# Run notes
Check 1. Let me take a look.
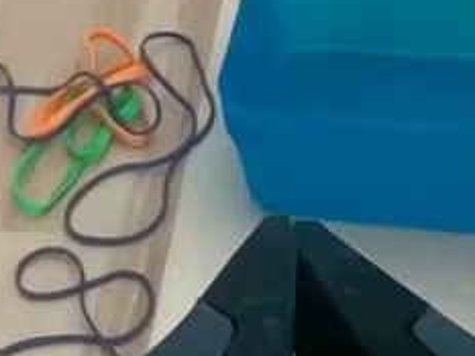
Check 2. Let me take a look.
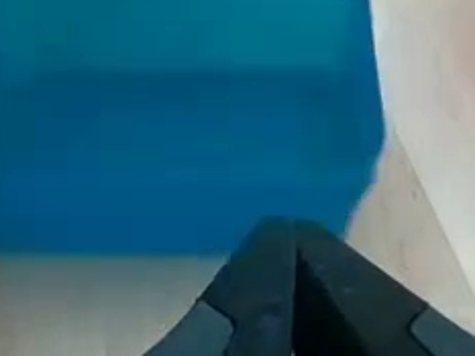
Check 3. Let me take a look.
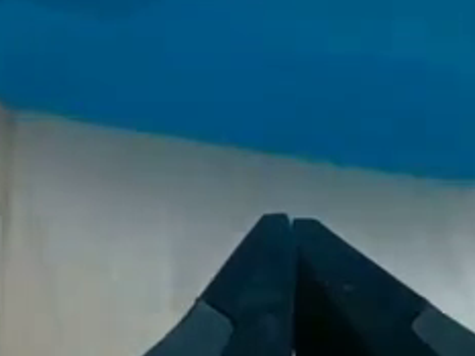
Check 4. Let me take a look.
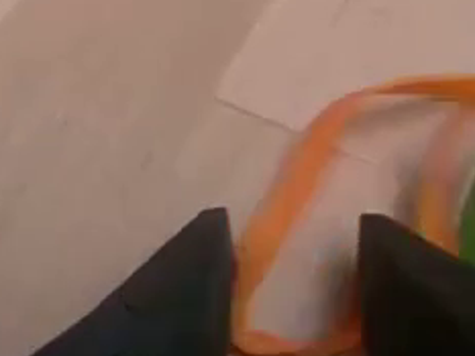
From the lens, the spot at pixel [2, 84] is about 11.9 centimeters away.
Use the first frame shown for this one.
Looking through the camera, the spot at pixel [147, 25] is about 37.5 centimeters away.
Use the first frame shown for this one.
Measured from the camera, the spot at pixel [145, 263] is 27.4 centimeters away.
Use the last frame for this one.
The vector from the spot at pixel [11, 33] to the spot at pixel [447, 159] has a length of 8.4 centimeters.
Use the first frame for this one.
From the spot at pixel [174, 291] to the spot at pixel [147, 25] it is 17.5 centimeters.
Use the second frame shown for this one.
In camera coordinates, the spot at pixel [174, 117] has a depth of 31.8 centimeters.
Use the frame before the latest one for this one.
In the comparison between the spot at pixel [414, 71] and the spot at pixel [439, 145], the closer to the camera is the spot at pixel [414, 71].
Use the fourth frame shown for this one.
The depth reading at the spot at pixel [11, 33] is 12.5 centimeters.
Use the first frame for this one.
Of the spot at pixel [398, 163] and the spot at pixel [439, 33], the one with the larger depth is the spot at pixel [439, 33].
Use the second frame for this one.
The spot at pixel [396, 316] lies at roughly 7.3 centimeters from the camera.
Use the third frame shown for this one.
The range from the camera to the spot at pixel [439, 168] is 17.1 centimeters.
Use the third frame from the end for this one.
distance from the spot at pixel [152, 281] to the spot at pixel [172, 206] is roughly 4.5 centimeters
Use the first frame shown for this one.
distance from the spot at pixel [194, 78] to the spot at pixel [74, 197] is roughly 9.3 centimeters
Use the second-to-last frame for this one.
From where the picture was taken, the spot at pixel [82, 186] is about 19.1 centimeters away.
